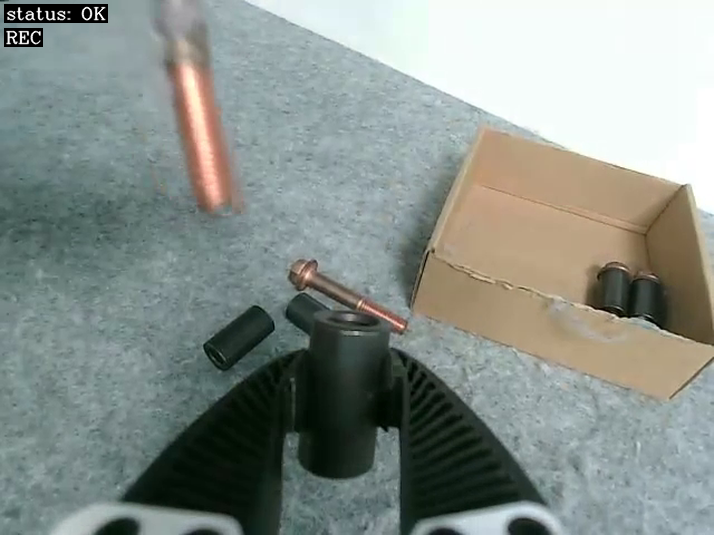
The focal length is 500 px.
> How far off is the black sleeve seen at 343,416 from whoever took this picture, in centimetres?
Around 11.5 centimetres.
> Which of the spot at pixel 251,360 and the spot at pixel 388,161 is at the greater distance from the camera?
The farther one is the spot at pixel 388,161.
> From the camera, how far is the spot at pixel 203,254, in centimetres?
Roughly 30.8 centimetres.
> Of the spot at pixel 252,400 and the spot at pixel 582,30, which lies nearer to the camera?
Should be the spot at pixel 252,400.
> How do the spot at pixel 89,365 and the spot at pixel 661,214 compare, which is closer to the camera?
That would be the spot at pixel 89,365.
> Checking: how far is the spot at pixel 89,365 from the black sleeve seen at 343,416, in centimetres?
Around 18.6 centimetres, point to point.
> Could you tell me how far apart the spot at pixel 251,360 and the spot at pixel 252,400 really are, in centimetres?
Estimated: 16.3 centimetres.
